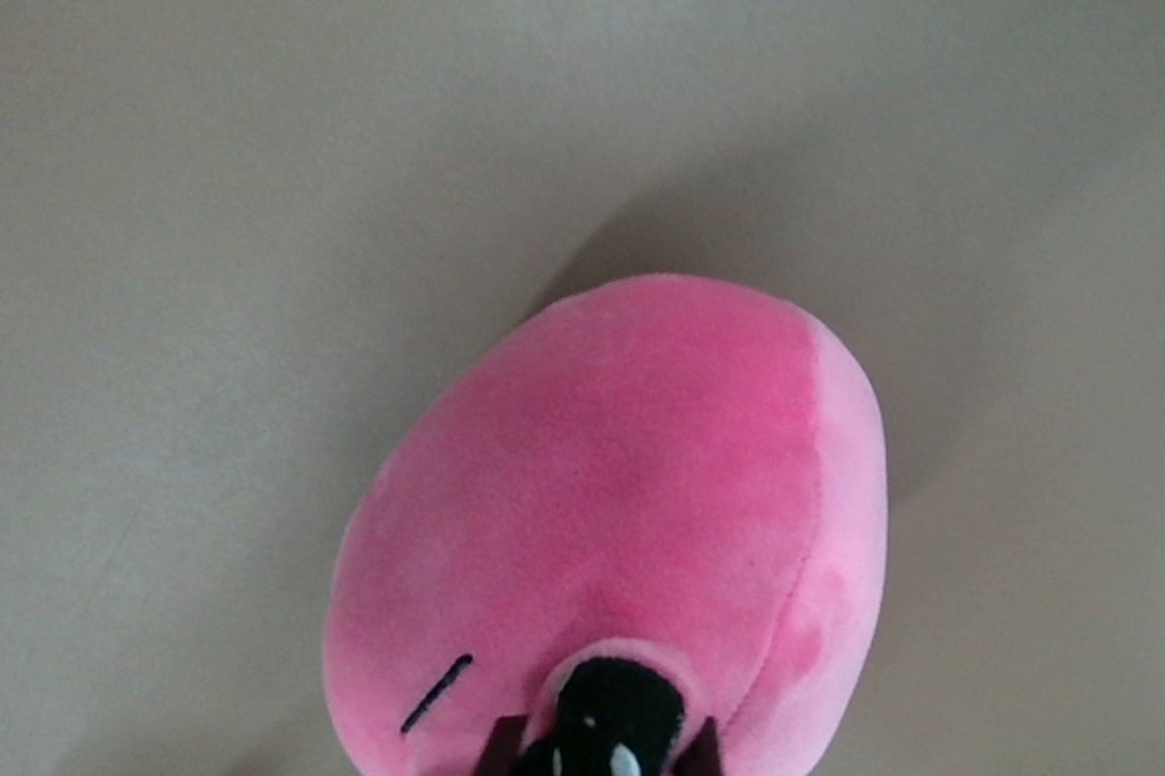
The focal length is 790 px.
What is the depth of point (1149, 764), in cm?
38.9
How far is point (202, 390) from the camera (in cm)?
28.1
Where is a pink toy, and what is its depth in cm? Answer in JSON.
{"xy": [622, 538], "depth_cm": 15.6}
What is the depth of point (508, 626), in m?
0.157
